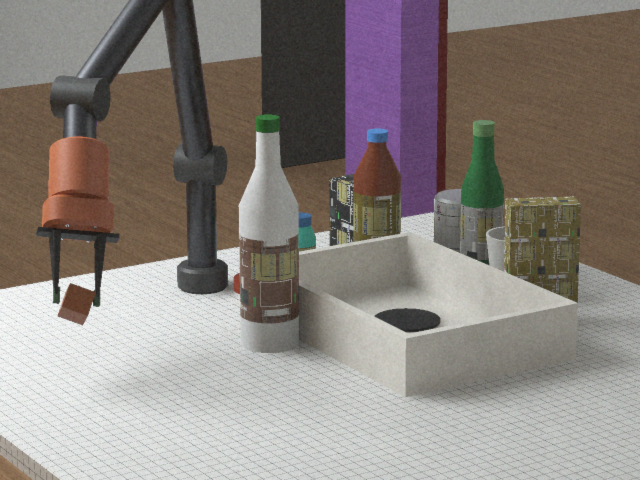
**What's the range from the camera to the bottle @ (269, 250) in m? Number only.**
2.63

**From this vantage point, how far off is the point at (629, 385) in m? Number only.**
2.55

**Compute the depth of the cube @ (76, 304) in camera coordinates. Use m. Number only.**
2.52

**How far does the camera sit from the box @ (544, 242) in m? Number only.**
2.74

